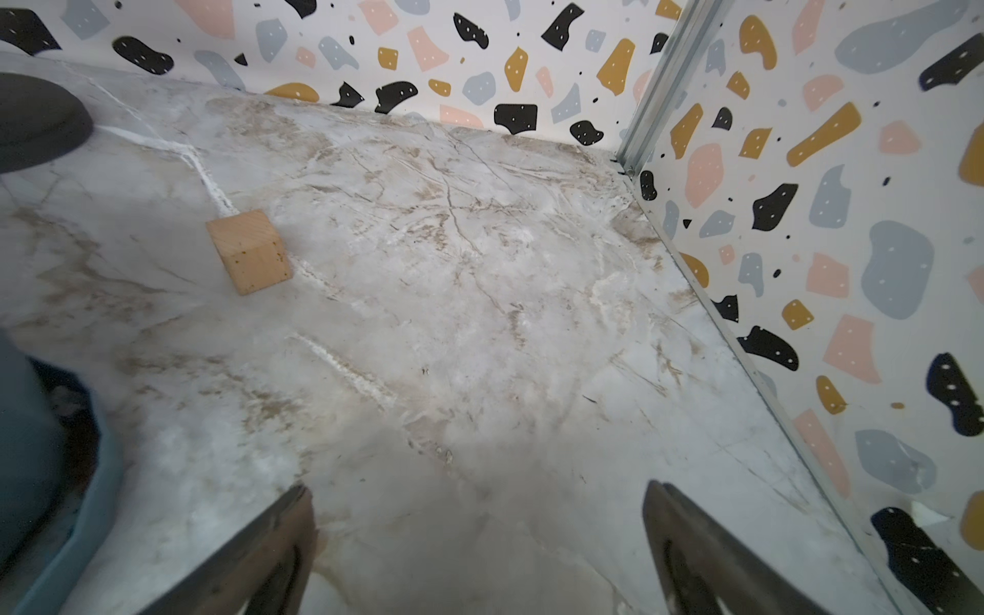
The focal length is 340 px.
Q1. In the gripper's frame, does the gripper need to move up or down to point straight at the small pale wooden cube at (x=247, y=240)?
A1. up

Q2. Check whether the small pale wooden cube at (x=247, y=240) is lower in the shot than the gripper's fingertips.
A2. no

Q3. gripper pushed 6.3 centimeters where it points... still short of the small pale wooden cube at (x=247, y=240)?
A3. yes

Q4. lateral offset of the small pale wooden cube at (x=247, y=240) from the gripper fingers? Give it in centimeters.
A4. left 13.0 centimeters

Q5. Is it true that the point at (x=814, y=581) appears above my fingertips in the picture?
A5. no

